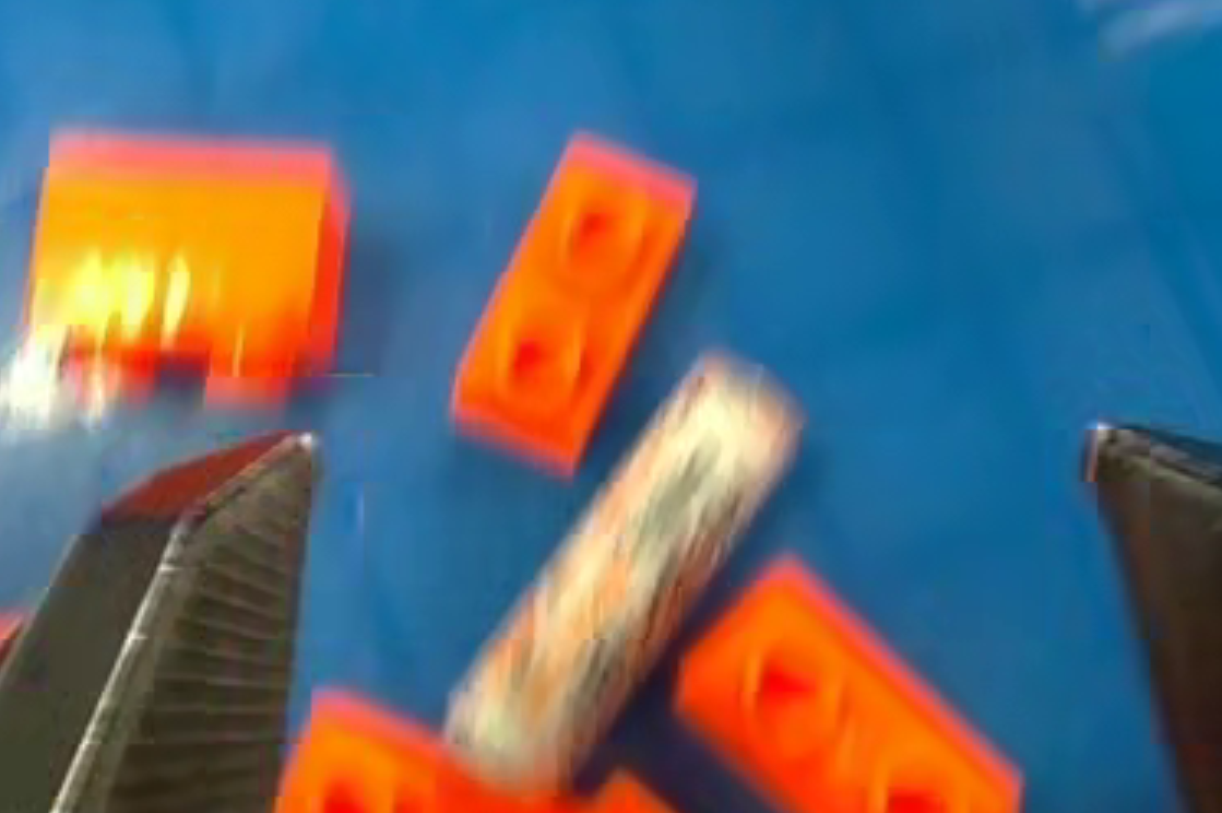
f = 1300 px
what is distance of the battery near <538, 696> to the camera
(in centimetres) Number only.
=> 13.4
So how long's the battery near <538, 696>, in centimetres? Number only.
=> 5.5
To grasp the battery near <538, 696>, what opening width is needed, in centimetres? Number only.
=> 1.4
